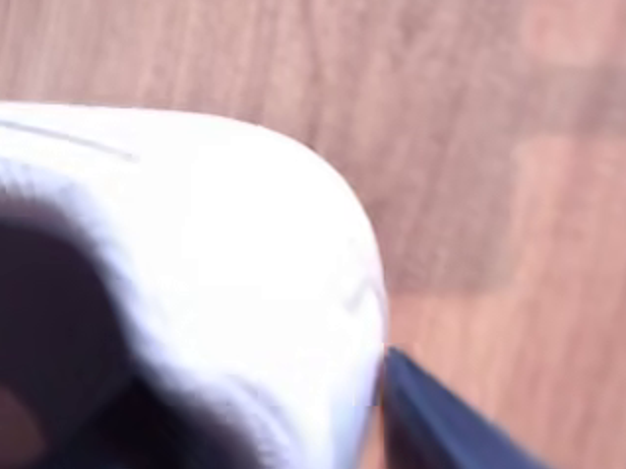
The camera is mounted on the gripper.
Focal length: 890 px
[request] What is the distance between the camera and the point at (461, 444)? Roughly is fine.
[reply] Around 0.10 meters.
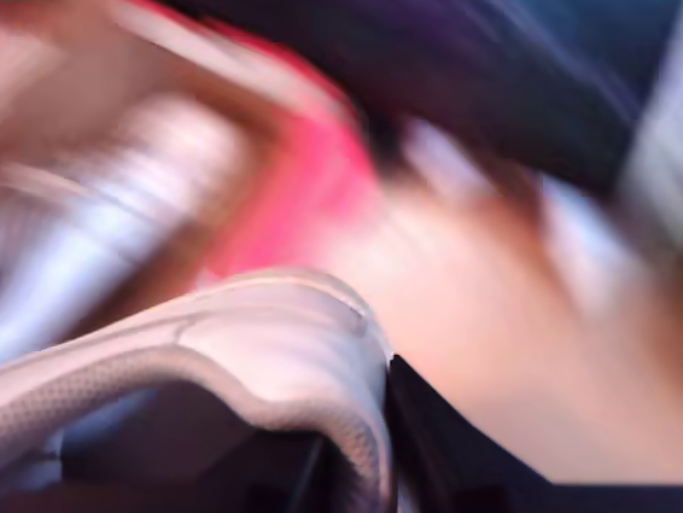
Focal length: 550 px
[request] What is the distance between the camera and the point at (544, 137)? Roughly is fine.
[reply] Around 0.29 meters.
